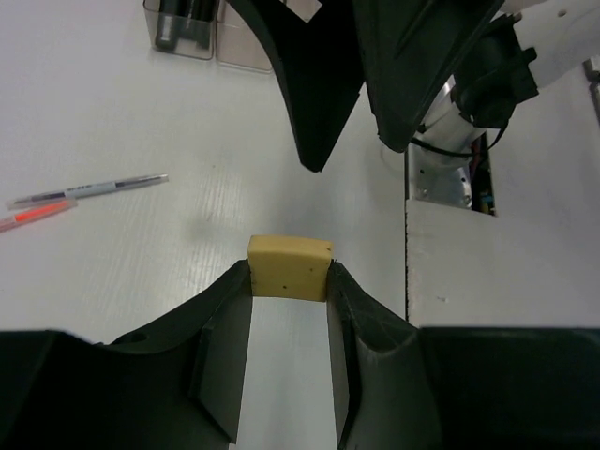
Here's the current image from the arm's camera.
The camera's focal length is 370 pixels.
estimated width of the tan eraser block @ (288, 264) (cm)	2.9
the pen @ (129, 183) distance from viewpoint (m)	0.391
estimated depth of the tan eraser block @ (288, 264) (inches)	5.3
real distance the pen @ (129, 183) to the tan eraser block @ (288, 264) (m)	0.318
